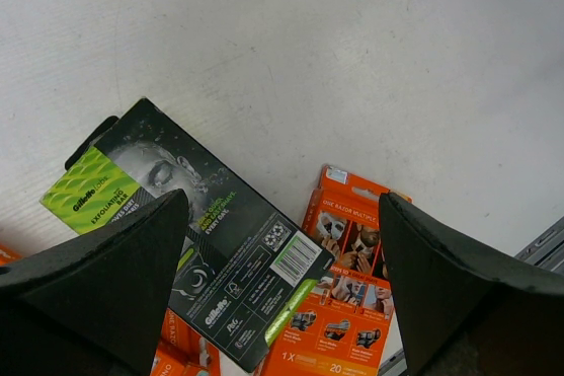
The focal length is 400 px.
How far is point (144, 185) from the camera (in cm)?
26.9
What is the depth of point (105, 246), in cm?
9.0
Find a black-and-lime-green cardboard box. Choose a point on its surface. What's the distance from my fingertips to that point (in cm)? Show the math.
Where the fingertips would meet: pixel (284, 198), depth ≈ 14.9 cm
Black-and-lime-green cardboard box: pixel (249, 265), depth ≈ 27.2 cm
Forward = object depth - fingertip depth = 27.2 - 14.9 = 12.3 cm
Right of the fingertips ≈ -2.8 cm
Down from the fingertips ≈ 6.0 cm
Straight-line distance = √(forward² + right² + down²) = √(12.3² + (-2.8)² + 6.0²) = 14.0 cm
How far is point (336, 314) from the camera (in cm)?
33.6
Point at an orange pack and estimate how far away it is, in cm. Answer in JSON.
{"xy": [330, 346], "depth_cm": 33.2}
